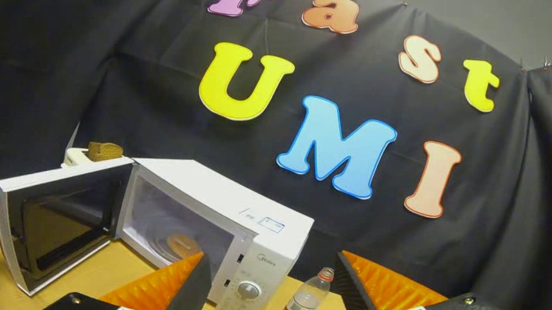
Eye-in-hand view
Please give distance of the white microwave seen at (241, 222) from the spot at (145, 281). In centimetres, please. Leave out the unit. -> 32
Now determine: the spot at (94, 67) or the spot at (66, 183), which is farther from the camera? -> spot at (94, 67)
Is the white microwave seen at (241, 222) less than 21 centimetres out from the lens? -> No.
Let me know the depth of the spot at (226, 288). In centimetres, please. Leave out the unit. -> 41
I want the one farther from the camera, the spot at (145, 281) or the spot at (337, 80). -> spot at (337, 80)
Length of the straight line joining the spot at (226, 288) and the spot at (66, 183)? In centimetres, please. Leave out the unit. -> 36
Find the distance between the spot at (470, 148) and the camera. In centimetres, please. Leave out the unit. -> 69
